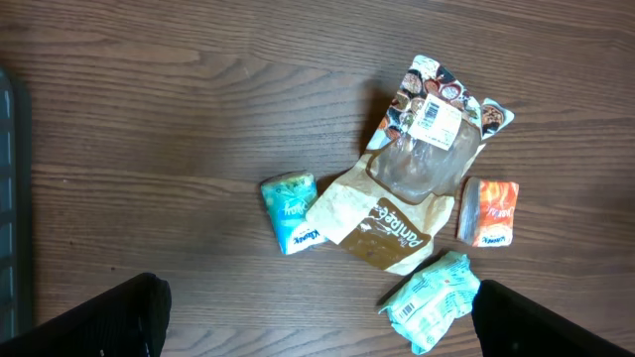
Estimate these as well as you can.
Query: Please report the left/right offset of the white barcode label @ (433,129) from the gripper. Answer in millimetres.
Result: right by 106
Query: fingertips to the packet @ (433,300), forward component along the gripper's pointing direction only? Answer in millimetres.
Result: 193
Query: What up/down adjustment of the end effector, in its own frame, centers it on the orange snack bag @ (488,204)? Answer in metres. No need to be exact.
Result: down by 0.11
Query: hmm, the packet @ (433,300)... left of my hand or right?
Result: right
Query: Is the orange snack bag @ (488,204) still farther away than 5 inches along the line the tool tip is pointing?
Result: yep
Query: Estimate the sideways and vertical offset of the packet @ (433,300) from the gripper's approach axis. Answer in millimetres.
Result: right by 128; down by 208
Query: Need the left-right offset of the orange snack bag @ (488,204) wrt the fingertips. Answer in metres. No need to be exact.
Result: right by 0.19
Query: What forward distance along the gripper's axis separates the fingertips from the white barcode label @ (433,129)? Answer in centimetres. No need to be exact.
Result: 22
